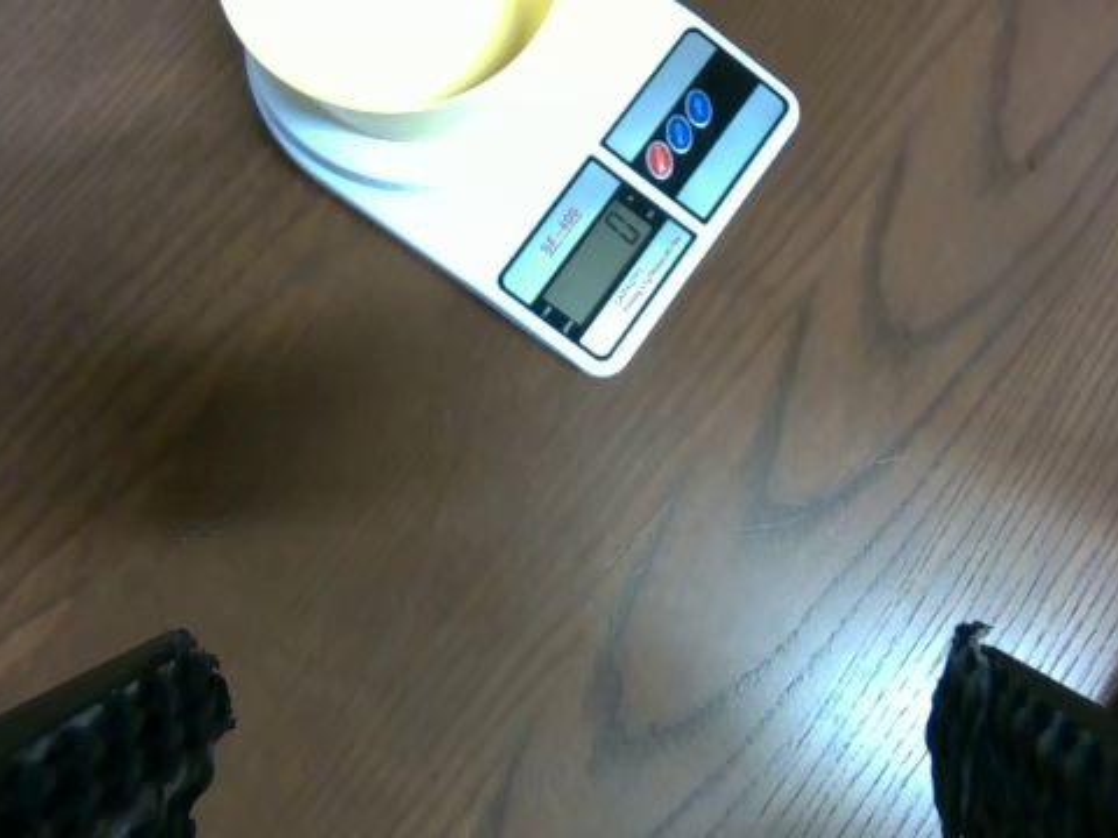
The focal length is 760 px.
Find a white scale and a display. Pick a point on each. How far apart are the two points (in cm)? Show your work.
White scale: pixel (569, 199), depth ≈ 30.8 cm
Display: pixel (616, 240), depth ≈ 31.0 cm
Offset across the image ≈ 2.5 cm
Depth offset = 31.0 - 30.8 = 0.2 cm
Distance = √(offset across the image² + depth offset²) = √(2.5² + 0.2²) = 2.5 cm
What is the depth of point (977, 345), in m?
0.328
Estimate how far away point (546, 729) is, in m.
0.303
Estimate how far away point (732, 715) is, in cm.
30.6
